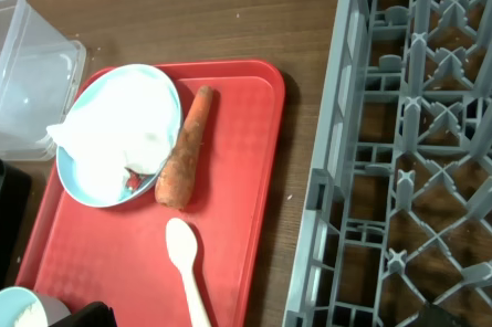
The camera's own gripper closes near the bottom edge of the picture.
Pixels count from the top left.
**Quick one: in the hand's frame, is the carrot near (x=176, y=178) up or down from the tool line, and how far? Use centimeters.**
down by 7.1

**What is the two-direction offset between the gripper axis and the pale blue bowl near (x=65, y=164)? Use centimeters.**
left by 25.2 / down by 8.7

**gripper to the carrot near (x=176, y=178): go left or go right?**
left

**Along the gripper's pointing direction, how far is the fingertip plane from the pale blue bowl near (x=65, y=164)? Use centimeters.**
35.1

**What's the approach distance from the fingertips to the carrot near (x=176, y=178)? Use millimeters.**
265

